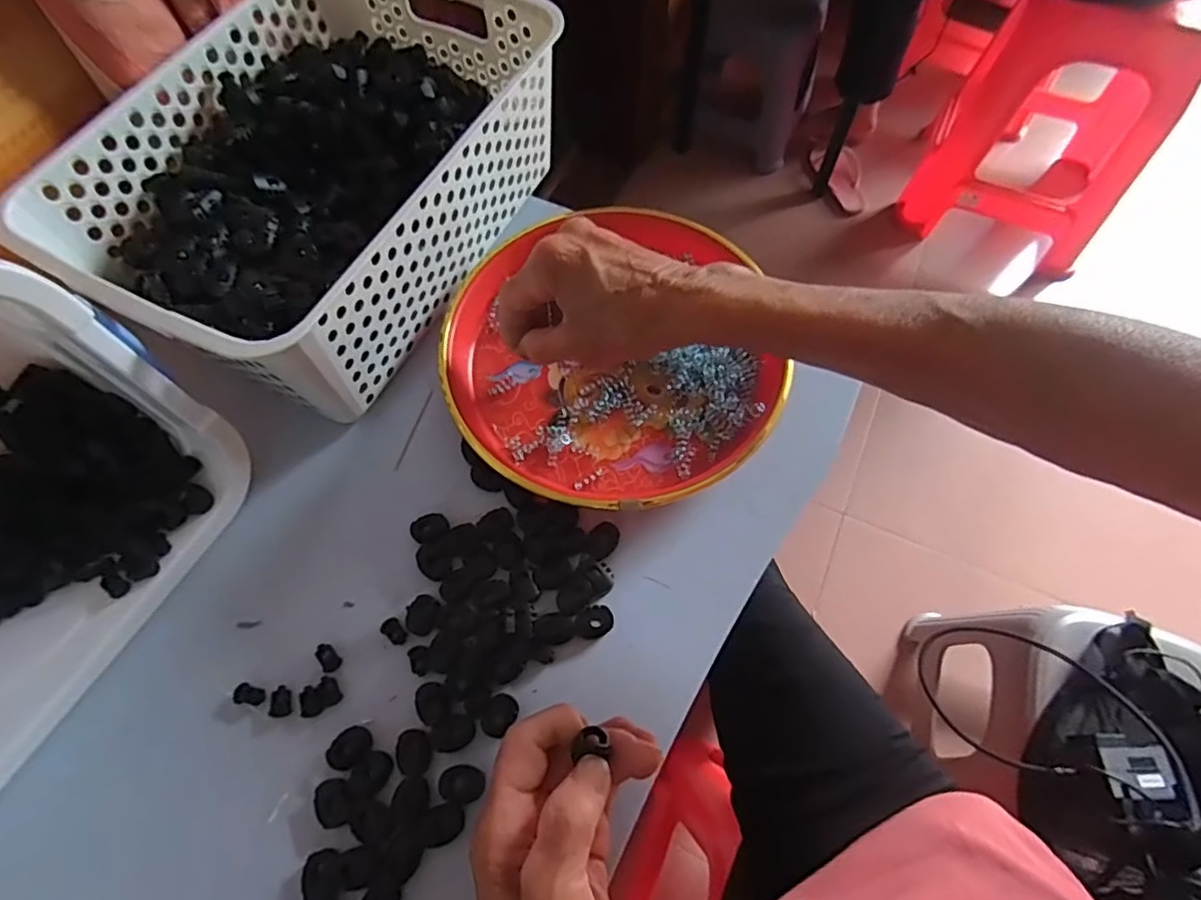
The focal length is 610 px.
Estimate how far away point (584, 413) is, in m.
0.386
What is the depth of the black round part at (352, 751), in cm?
31.7
